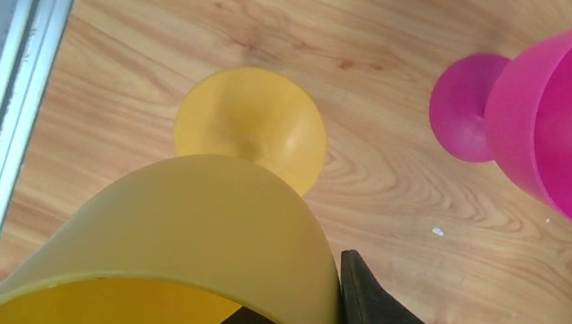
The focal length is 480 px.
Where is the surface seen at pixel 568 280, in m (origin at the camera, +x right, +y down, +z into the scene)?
(0.215, 0.090, 0.340)

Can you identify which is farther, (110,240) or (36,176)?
(36,176)

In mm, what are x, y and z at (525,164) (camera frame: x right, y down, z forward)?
(91, 1, 173)

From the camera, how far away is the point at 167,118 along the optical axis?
0.335m

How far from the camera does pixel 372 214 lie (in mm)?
339

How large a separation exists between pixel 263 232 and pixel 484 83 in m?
0.270

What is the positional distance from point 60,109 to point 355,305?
30.2 centimetres

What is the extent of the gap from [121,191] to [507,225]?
0.305m

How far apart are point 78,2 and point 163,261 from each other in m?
0.295

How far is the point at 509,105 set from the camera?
190 mm

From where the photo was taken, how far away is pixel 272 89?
0.741ft

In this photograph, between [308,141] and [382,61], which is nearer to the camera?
[308,141]

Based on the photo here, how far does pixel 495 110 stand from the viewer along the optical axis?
206 millimetres

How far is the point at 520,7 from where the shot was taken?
31.4 centimetres

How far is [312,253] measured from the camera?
0.106m

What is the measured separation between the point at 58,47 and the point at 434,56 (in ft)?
0.833

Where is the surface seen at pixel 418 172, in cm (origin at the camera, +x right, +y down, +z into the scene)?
(9.4, 0.8, 33.3)

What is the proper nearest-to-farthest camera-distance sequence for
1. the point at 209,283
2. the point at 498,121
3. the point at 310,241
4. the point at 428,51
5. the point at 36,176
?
the point at 209,283 → the point at 310,241 → the point at 498,121 → the point at 428,51 → the point at 36,176

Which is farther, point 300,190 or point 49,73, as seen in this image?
point 49,73

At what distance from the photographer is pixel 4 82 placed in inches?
14.80

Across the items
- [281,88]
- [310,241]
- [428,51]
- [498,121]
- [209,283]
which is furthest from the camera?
[428,51]

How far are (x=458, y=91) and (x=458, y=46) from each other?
0.030 metres

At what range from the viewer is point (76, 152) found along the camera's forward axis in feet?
1.118
